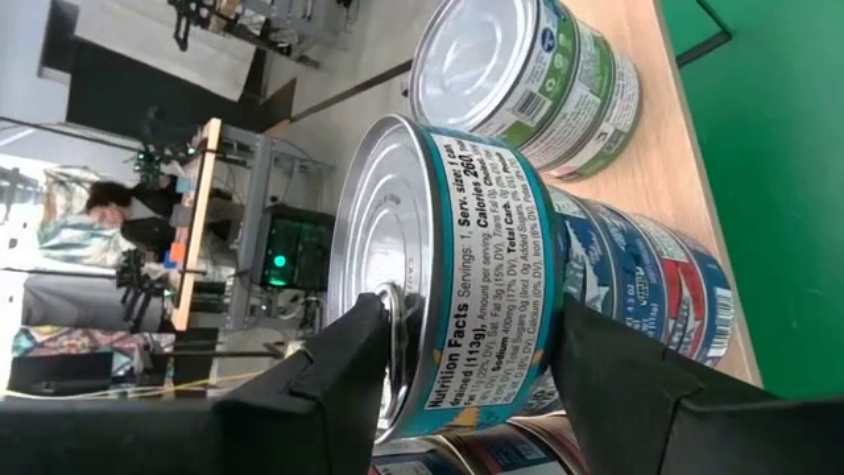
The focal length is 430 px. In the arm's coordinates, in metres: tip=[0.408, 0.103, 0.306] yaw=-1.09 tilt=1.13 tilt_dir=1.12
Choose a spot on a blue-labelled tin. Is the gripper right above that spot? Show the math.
Blue-labelled tin: at (640, 284)
Where the gripper would land: (465, 315)
Error right in the picture ≈ 0.017 m
Error up in the picture ≈ 0.018 m
Picture right, in the arm's axes = (cos(yaw), sin(yaw)) = (cos(-1.09), sin(-1.09)) = (0.462, -0.887)
Picture up, in the arm's axes = (-sin(yaw), cos(yaw)) = (0.887, 0.462)
Move = error right × picture right + error up × picture up = 0.017 × (0.462, -0.887) + 0.018 × (0.887, 0.462) = (0.024, -0.007) m
New position = tip + move = (0.408, 0.103) + (0.024, -0.007) = (0.432, 0.096) m
Length of the move = √(0.024² + (-0.007)²) = 0.025 m
Lined up (within 0.02 m)? 0.025 ≥ 0.02, so no
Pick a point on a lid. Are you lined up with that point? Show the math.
Lid: at (472, 48)
Where the gripper would land: (465, 315)
Error right in the picture ≈ -0.019 m
Error up in the picture ≈ 0.143 m
Picture right, in the arm's axes = (cos(yaw), sin(yaw)) = (cos(-1.09), sin(-1.09)) = (0.462, -0.887)
Picture up, in the arm's axes = (-sin(yaw), cos(yaw)) = (0.887, 0.462)
Move = error right × picture right + error up × picture up = -0.019 × (0.462, -0.887) + 0.143 × (0.887, 0.462) = (0.118, 0.083) m
New position = tip + move = (0.408, 0.103) + (0.118, 0.083) = (0.526, 0.186) m
Length of the move = √(0.118² + 0.083²) = 0.144 m
Lined up (within 0.02 m)? 0.144 ≥ 0.02, so no
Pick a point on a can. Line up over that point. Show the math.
Can: at (446, 230)
Where the gripper would land: (465, 315)
Error right in the picture ≈ 0.021 m (as if seen from straight overhead; perspective puts the point's pixel left of the landing spot)
Error up in the picture ≈ 0.008 m
Picture right, in the arm's axes = (cos(yaw), sin(yaw)) = (cos(-1.09), sin(-1.09)) = (0.462, -0.887)
Picture up, in the arm's axes = (-sin(yaw), cos(yaw)) = (0.887, 0.462)
Move = error right × picture right + error up × picture up = 0.021 × (0.462, -0.887) + 0.008 × (0.887, 0.462) = (0.017, -0.015) m
New position = tip + move = (0.408, 0.103) + (0.017, -0.015) = (0.425, 0.088) m
Length of the move = √(0.017² + (-0.015)²) = 0.023 m
Lined up to begin with (within 0.02 m)? 0.023 ≥ 0.02, so no
